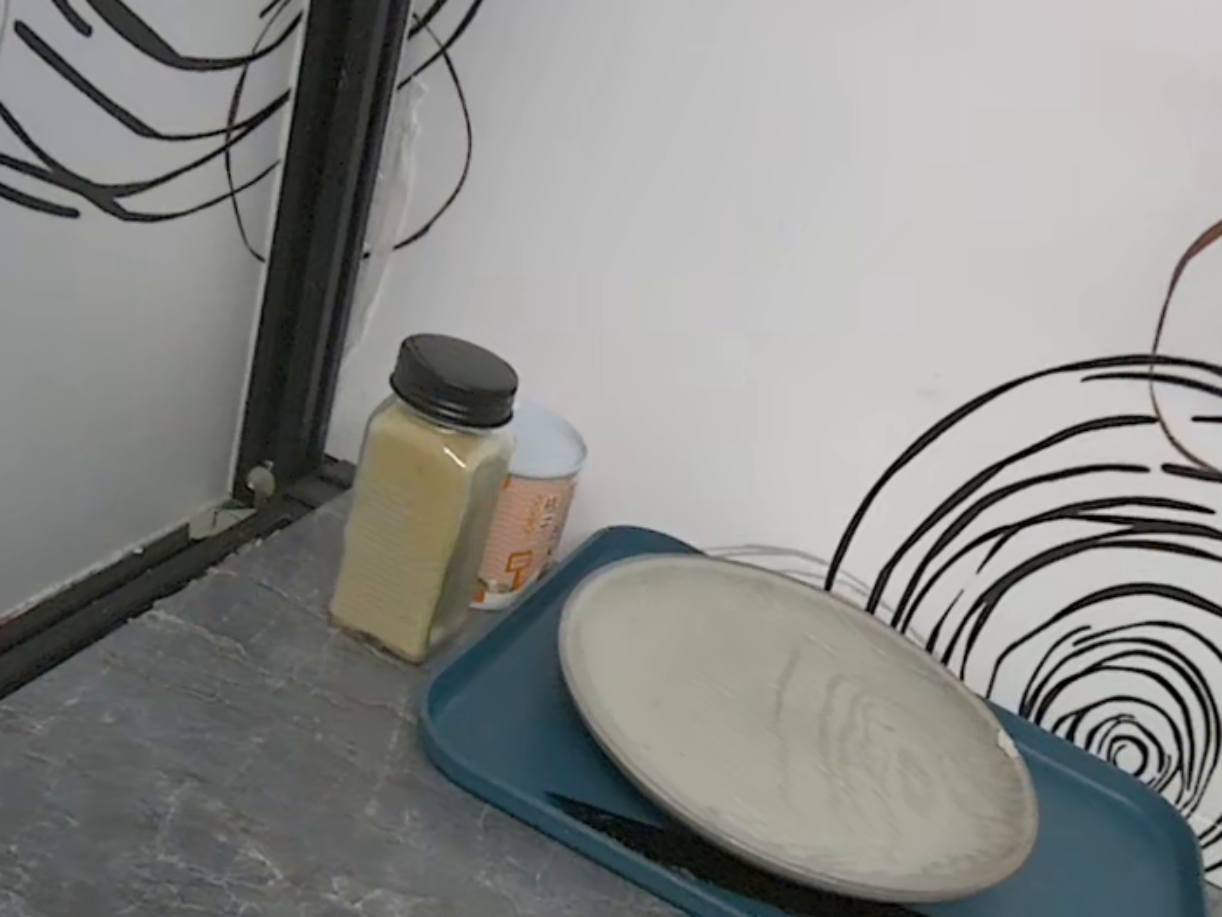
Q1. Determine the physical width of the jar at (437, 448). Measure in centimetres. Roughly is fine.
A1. 5 cm

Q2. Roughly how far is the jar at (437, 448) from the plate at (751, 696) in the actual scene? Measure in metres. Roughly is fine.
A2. 0.16 m

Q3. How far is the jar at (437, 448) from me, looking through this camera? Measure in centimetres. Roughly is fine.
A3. 40 cm

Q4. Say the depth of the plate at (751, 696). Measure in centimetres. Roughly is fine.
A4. 49 cm

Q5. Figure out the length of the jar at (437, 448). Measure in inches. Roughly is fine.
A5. 4 in

